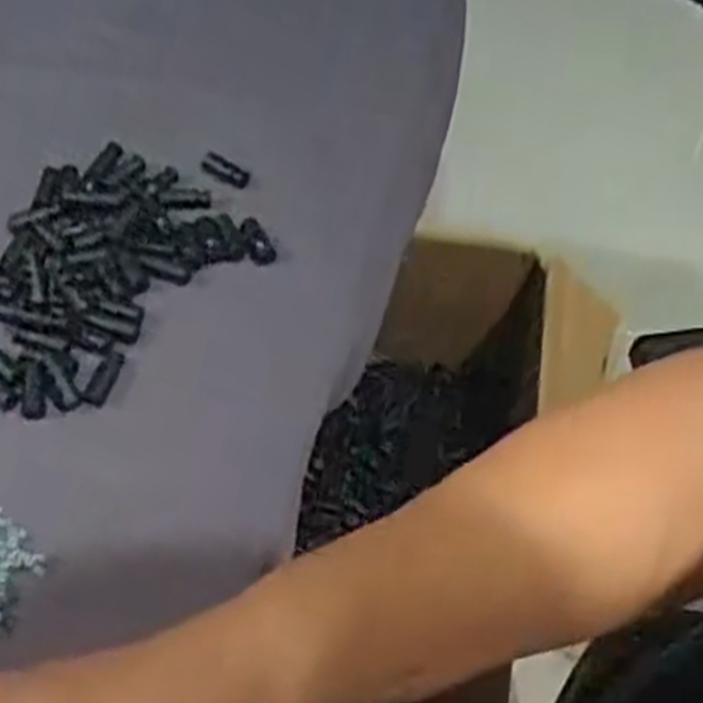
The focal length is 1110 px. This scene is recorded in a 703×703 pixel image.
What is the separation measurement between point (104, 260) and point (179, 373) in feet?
0.228

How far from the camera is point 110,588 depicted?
1.375 ft

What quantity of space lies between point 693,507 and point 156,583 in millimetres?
200

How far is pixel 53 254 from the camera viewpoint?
0.507 m

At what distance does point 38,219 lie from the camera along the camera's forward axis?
0.519 metres

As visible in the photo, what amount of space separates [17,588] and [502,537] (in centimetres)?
19.3

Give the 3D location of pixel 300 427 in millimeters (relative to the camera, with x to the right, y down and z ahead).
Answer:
(-22, 33, 471)

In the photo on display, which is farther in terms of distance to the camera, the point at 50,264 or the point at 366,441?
the point at 366,441

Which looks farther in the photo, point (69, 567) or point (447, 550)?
point (69, 567)

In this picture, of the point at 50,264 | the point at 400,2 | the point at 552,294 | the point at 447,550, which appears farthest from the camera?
the point at 552,294

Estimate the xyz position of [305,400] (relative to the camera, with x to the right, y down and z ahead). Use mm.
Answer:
(-20, 21, 480)

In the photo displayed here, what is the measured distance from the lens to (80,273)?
497 millimetres

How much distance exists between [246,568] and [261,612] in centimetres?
13.6

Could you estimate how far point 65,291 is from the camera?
1.606ft

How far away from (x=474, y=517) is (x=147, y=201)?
0.273 m

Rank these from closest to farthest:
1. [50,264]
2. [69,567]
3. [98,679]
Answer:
[98,679] → [69,567] → [50,264]

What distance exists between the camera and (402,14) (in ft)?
2.332

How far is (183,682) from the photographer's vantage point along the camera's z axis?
0.279 metres

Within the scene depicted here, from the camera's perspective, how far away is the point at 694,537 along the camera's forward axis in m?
0.351

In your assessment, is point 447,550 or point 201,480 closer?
point 447,550

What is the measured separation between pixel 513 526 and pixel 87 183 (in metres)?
0.298

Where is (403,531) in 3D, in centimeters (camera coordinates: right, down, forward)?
(1.5, 5.1, 31.6)

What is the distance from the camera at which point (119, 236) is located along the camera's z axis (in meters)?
0.515
